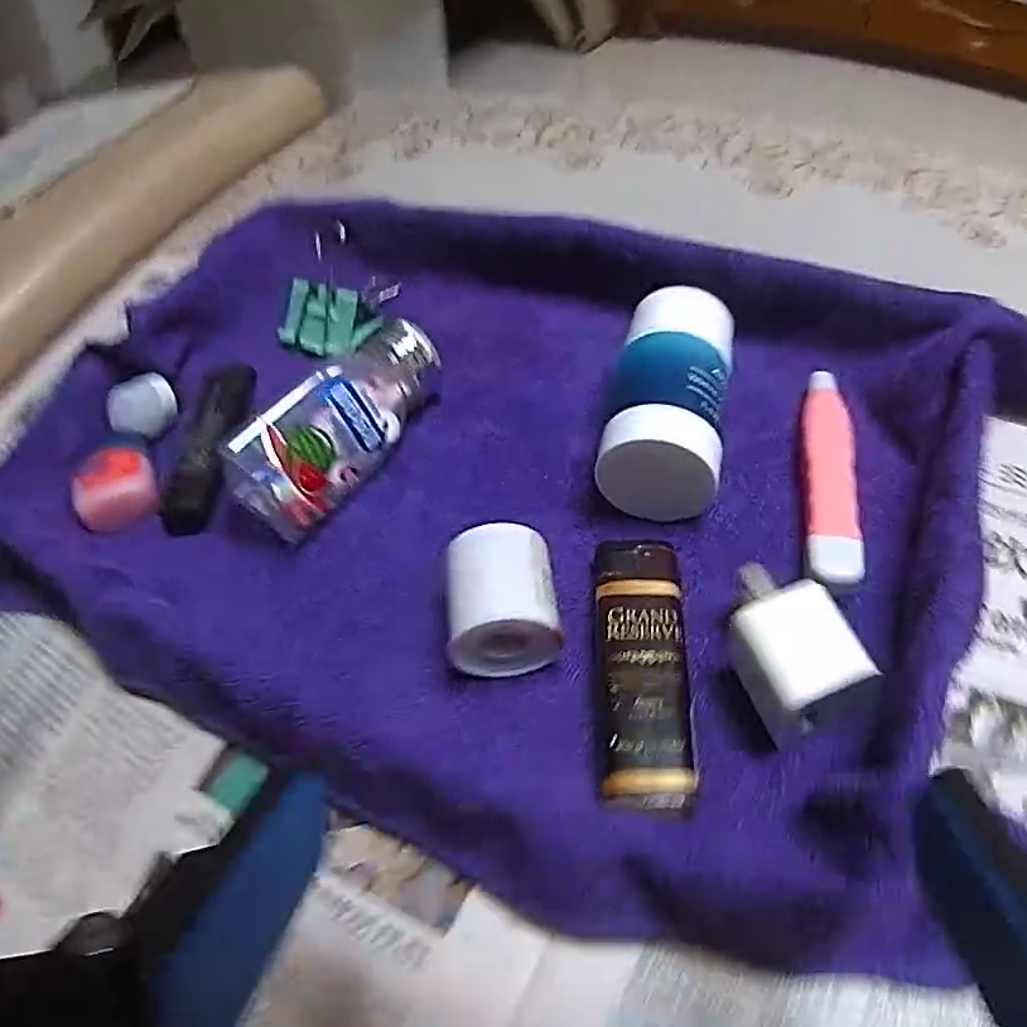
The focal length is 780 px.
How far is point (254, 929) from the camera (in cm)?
8.1
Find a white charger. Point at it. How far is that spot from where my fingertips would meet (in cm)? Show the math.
Where the fingertips would meet: pixel (625, 777), depth: about 12.9 cm
White charger: pixel (795, 655), depth: about 17.6 cm
Forward = object depth - fingertip depth = 17.6 - 12.9 = 4.7 cm
Right of the fingertips: about 4.0 cm
Down from the fingertips: about -1.5 cm
Straight-line distance = sqrt(forward^2 + right^2 + down^2) = sqrt(4.7^2 + 4.0^2 + (-1.5)^2) = 6.4 cm
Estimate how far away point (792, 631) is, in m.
0.18
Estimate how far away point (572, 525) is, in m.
0.24
